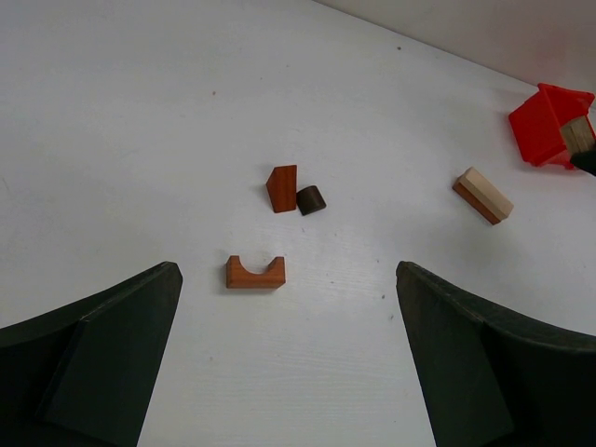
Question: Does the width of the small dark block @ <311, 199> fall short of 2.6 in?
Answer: yes

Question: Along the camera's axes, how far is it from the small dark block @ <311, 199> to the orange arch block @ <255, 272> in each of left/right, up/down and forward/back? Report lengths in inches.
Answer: 2.5 in left, 3.3 in down, 1.5 in back

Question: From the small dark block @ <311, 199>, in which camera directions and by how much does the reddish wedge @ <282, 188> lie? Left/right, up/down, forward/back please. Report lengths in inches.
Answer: 1.4 in left, 0.5 in up, 0.6 in back

